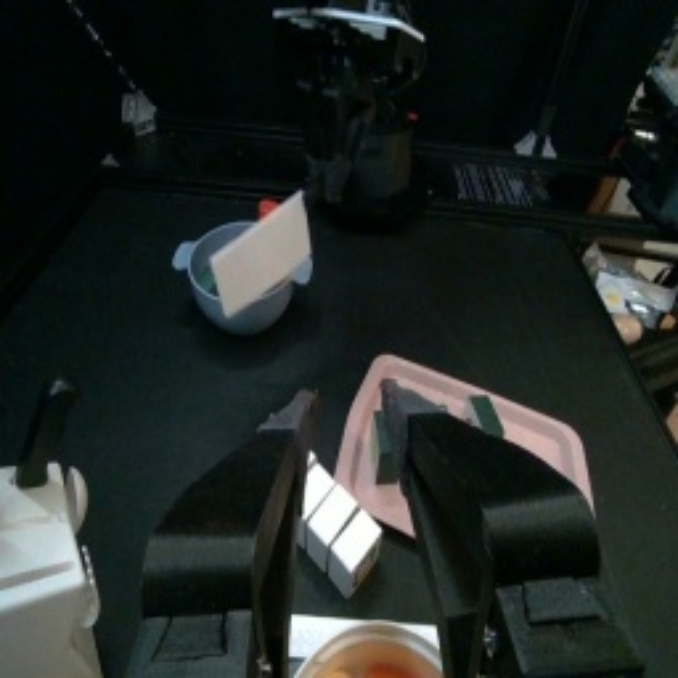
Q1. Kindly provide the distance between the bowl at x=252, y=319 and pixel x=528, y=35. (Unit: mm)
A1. 656 mm

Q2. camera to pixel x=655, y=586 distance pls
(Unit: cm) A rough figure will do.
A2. 34 cm

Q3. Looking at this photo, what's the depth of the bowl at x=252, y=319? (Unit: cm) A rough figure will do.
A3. 45 cm

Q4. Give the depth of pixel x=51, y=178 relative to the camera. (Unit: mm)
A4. 600 mm

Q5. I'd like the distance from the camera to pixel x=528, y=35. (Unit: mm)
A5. 740 mm

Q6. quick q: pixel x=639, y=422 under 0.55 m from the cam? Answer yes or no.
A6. Yes

